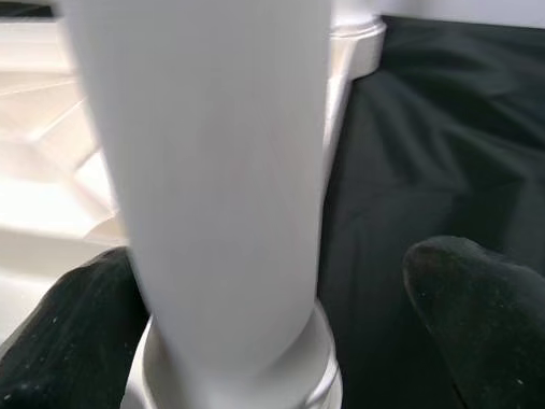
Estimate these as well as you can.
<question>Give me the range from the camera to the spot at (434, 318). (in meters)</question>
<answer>It's about 0.089 meters away.</answer>
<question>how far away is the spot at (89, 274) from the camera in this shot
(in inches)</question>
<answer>I'd estimate 2.8 inches.</answer>
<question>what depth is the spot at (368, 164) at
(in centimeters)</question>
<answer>Somewhere near 32.2 centimeters.</answer>
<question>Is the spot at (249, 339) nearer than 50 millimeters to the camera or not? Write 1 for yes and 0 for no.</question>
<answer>0</answer>
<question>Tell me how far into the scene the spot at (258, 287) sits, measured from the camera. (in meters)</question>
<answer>Looks like 0.069 meters.</answer>
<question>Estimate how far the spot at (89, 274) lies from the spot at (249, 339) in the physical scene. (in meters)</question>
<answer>Around 0.030 meters, point to point.</answer>
